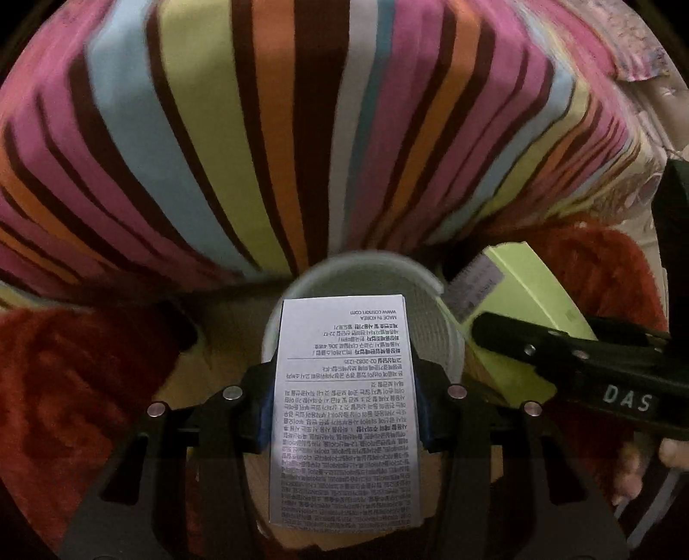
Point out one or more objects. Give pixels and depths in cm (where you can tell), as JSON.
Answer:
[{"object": "round white trash bin", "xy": [345, 267], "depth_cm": 30.4}, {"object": "red shaggy rug", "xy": [73, 379]}, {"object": "green box", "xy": [521, 293]}, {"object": "striped bedspread", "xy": [302, 129], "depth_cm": 12.3}]

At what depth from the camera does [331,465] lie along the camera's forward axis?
6.3cm

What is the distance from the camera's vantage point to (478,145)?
163mm

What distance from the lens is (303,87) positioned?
9.7cm

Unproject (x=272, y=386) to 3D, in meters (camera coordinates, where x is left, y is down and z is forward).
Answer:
(0.024, 0.036, 0.081)

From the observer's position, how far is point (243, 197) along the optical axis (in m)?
0.162

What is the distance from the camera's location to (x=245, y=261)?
0.254 m

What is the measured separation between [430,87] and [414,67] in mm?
18

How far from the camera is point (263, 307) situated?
490 mm

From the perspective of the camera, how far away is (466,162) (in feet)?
0.601

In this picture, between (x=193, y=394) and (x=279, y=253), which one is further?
(x=193, y=394)

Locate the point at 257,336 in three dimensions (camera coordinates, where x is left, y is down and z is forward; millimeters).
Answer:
(166, 107, 480)

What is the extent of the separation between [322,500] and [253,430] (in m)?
0.030

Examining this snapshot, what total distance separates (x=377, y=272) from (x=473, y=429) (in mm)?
284

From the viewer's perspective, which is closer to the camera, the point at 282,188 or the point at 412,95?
the point at 412,95

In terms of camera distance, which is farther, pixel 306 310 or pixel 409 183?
pixel 409 183

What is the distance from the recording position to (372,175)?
6.96 inches

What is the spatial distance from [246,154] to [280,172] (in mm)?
28
